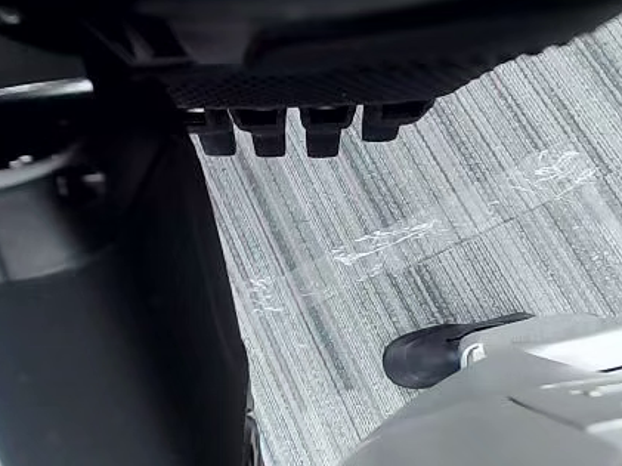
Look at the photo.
I'd like to know the distance between the surface at 476,326 and the surface at 322,450.

I'd say 25.8 centimeters.

How much farther off is the surface at 454,419 than the surface at 58,401?

Approximately 4.4 centimeters.

Measure the surface at 476,462 to the surface at 58,401, straight line.

About 6.9 centimeters apart.

Estimate the real-world distance between the surface at 458,419 and the surface at 495,197.

~54.5 centimeters

